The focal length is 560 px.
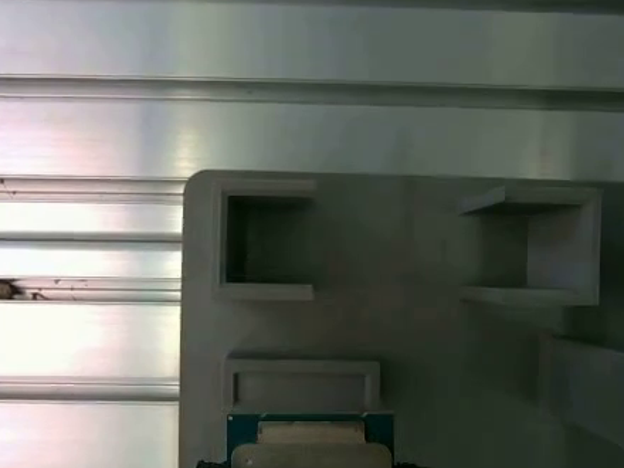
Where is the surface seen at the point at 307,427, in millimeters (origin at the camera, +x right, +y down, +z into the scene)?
(-1, 51, 146)

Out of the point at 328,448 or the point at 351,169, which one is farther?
the point at 351,169

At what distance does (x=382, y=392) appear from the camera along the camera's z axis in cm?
21.8

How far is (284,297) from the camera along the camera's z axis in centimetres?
17.9

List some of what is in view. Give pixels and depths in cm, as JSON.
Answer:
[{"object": "tray", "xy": [434, 362], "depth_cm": 22.0}]

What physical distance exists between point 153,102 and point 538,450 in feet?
0.67

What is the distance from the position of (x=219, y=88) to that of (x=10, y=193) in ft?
0.31

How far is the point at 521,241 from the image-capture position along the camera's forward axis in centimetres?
22.4

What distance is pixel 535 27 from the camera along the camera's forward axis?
0.23 meters

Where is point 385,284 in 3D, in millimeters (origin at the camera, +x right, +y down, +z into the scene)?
(28, 20, 220)

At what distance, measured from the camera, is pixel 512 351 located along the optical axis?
0.22m

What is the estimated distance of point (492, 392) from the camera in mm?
222

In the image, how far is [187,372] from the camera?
0.21 m

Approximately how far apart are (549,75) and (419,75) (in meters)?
0.05

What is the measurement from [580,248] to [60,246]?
7.48 inches

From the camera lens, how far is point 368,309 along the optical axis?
219mm

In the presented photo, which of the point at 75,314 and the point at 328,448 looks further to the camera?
the point at 75,314
